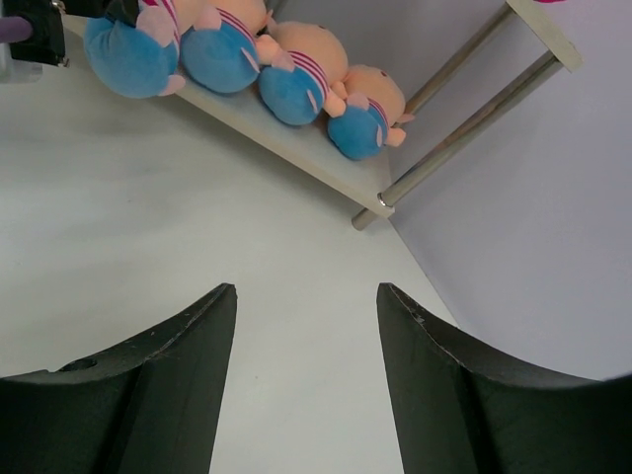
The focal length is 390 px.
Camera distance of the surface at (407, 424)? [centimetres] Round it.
11
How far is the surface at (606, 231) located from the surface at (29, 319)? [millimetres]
649
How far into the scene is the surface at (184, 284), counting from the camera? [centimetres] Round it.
38
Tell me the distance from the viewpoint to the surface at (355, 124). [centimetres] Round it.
53
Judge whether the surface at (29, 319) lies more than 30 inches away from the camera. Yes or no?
no
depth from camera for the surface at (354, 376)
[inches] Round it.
18
